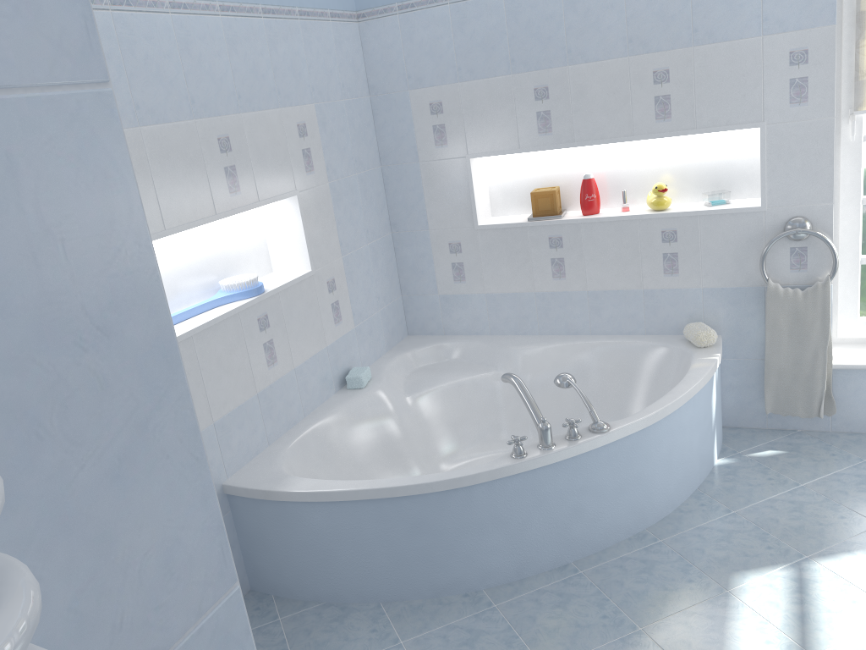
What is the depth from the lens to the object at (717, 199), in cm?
324.3
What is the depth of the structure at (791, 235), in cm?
306.3
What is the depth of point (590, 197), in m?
3.396
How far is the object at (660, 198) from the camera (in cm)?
330.5
